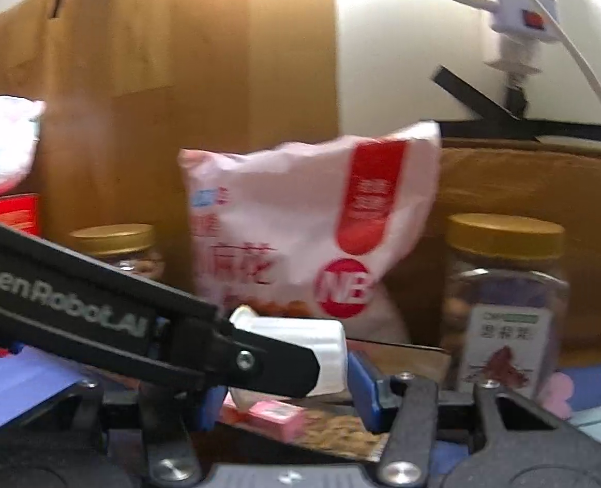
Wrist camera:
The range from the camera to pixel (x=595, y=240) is 27 centimetres.
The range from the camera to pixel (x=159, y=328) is 7 centimetres.
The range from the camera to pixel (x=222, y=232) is 32 centimetres.
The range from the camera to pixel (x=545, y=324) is 21 centimetres.
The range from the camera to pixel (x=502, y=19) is 23 centimetres.
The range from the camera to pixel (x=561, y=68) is 27 centimetres.
